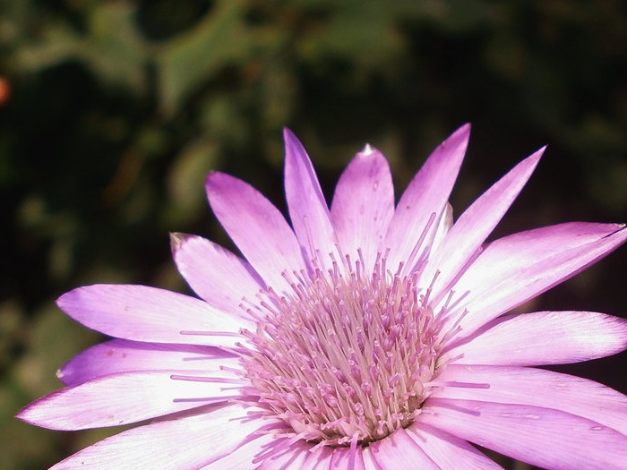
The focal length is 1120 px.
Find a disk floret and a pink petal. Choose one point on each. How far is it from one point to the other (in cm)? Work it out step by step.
Disk floret: pixel (343, 354), depth ~ 8.5 cm
Pink petal: pixel (564, 400), depth ~ 6.9 cm
Gap in the image plane ~ 1.4 cm
Depth gap = 8.5 - 6.9 = 1.6 cm
Distance = sqrt(gap in the image plane**2 + depth gap**2) = sqrt(1.4**2 + 1.6**2) = 2.1 cm
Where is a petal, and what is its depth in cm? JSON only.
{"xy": [548, 440], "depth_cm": 6.7}
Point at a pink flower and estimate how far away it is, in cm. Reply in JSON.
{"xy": [347, 403], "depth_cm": 8.1}
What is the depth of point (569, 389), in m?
0.069
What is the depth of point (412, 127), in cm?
12.5
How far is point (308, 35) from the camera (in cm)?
11.2
